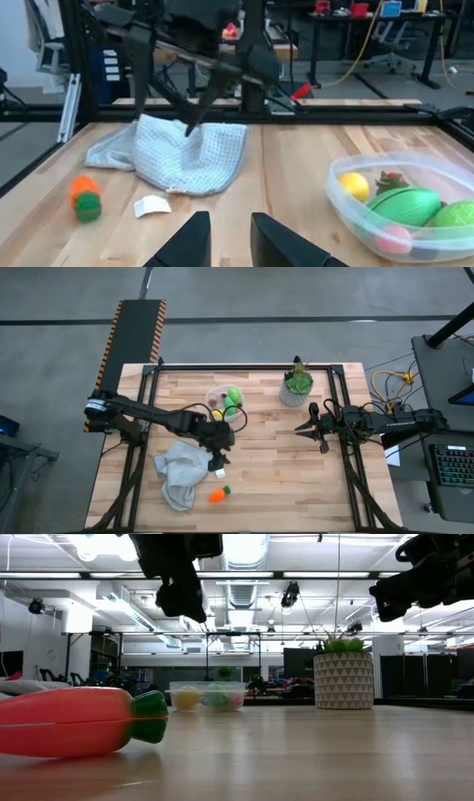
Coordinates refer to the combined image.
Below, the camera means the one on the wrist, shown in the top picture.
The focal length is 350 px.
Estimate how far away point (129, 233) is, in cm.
41.4
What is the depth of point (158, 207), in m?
0.45
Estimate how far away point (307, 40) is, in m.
3.98
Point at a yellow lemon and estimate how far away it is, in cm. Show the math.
Pixel: (354, 184)
Edges: (341, 174), (368, 194)
Size in the image = √((368 − 341)² + (194 − 174)²) = 34 px
True size ≈ 3.8 cm
Distance from the camera = focal length × true size / size in the image = 350 × 3.8 / 34 = 39.1 cm
